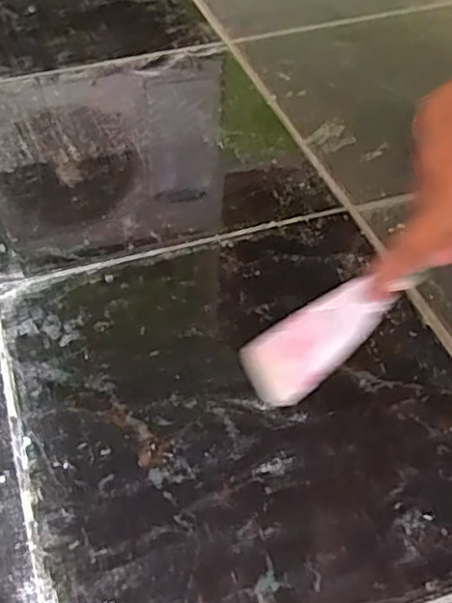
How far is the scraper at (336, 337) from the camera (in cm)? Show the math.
Opposite edges: (258, 396), (419, 274)
Physical size ~ 13.2 cm
Apparent size = sqrt((419 - 258)**2 + (396 - 274)**2) = 202 px
Focal length ~ 650 px
Depth = focal length * physical size / apparent size = 650 * 13.2 / 202 = 42.5 cm
